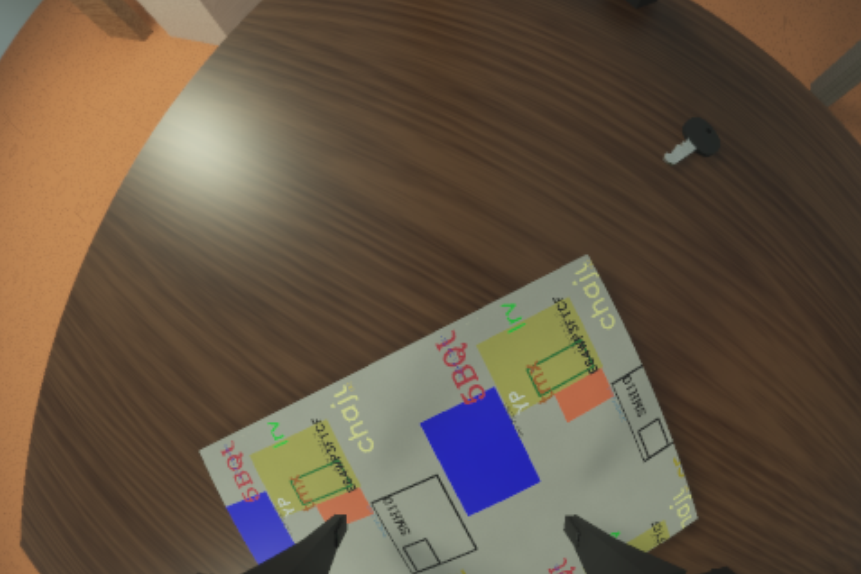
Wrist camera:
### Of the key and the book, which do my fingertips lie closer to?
The book

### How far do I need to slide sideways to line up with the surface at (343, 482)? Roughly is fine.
Left: 5 centimetres

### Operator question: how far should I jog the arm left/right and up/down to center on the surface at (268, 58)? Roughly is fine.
Left: 12 centimetres, up: 26 centimetres

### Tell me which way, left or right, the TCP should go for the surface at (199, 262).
Left

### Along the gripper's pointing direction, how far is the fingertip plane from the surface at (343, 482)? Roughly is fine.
Around 2 centimetres

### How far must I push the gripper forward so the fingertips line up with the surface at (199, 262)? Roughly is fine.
Around 4 centimetres

